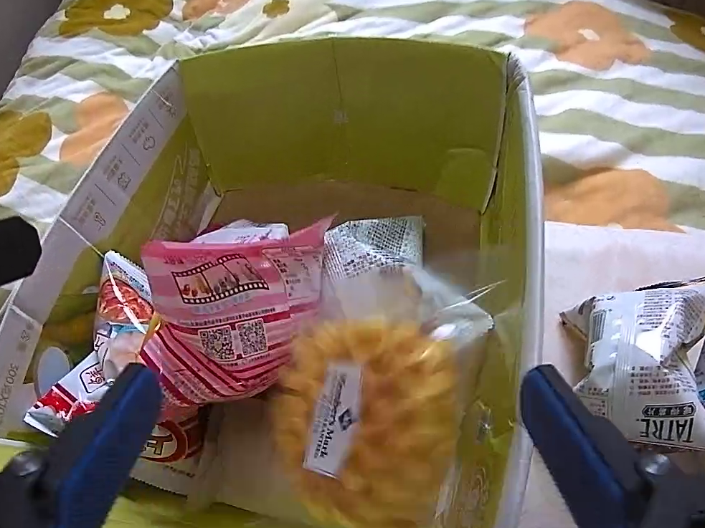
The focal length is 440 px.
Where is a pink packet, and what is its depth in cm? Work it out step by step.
Pixel: (234, 308)
Opposite edges: (229, 244), (251, 396)
Apparent size = √((251 - 229)² + (396 - 244)²) = 154 px
True size ≈ 6.7 cm
Distance = focal length × true size / apparent size = 440 × 6.7 / 154 = 19.1 cm
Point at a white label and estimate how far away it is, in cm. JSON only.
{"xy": [337, 408], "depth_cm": 19.3}
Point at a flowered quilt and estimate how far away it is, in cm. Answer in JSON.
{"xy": [660, 130], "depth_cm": 57.2}
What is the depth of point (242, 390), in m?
0.181
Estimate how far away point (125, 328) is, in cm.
22.0
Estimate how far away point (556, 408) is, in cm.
8.5
